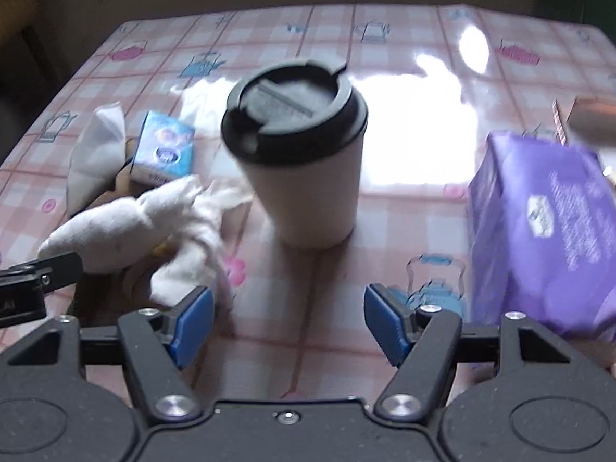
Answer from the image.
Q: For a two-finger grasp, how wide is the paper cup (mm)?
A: approx. 80 mm
